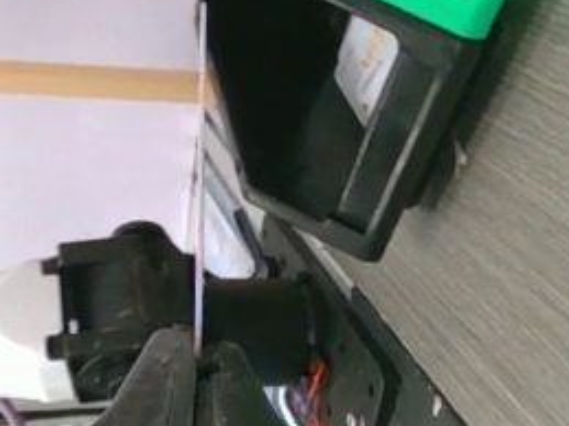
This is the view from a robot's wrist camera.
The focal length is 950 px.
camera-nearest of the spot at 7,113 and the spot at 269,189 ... The spot at 269,189.
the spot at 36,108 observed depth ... 77 cm.
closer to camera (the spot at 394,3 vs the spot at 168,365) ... The spot at 168,365.
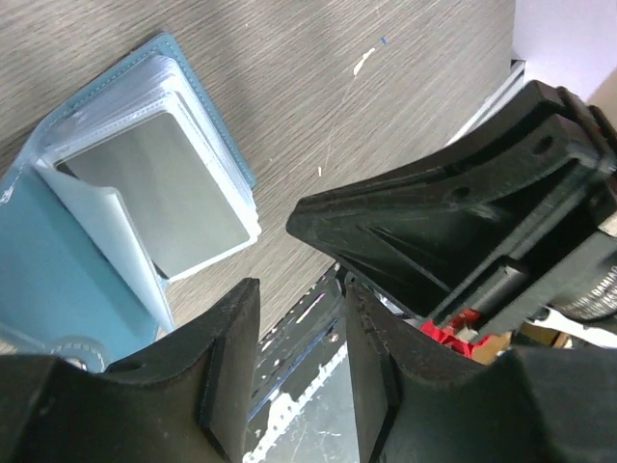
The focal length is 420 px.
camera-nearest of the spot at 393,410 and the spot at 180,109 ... The spot at 393,410.
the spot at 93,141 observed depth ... 17 cm.
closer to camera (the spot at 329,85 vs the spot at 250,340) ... The spot at 250,340.
